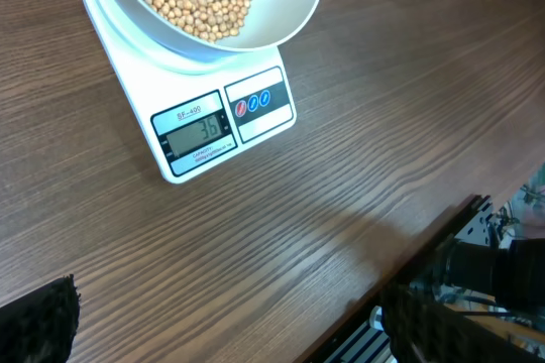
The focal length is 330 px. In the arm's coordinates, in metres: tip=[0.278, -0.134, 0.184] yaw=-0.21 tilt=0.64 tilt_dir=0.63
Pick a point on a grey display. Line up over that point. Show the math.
Grey display: at (202, 131)
Going straight down, the gripper lands at: (129, 222)
Gap right in the picture ≈ 0.057 m
Gap up in the picture ≈ 0.078 m
Picture right, in the arm's axes = (cos(yaw), sin(yaw)) = (cos(-0.21), sin(-0.21)) = (0.978, -0.208)
Picture up, in the arm's axes = (-sin(yaw), cos(yaw)) = (0.208, 0.978)
Move = gap right · picture right + gap up · picture up = 0.057 · (0.978, -0.208) + 0.078 · (0.208, 0.978) = (0.072, 0.064) m
Target = tip + move = (0.278, -0.134) + (0.072, 0.064) = (0.350, -0.070) m
Length of the move = √(0.072² + 0.064²) = 0.096 m
Already lined up (within 0.02 m)? 0.096 ≥ 0.02, so no
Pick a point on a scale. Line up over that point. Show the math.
Scale: at (211, 106)
Going straight down, the gripper lands at: (129, 222)
Gap right in the picture ≈ 0.063 m
Gap up in the picture ≈ 0.100 m
Picture right, in the arm's axes = (cos(yaw), sin(yaw)) = (cos(-0.21), sin(-0.21)) = (0.978, -0.208)
Picture up, in the arm's axes = (-sin(yaw), cos(yaw)) = (0.208, 0.978)
Move = gap right · picture right + gap up · picture up = 0.063 · (0.978, -0.208) + 0.100 · (0.208, 0.978) = (0.082, 0.085) m
Target = tip + move = (0.278, -0.134) + (0.082, 0.085) = (0.360, -0.049) m
Length of the move = √(0.082² + 0.085²) = 0.118 m
Already lined up (within 0.02 m)? 0.118 ≥ 0.02, so no
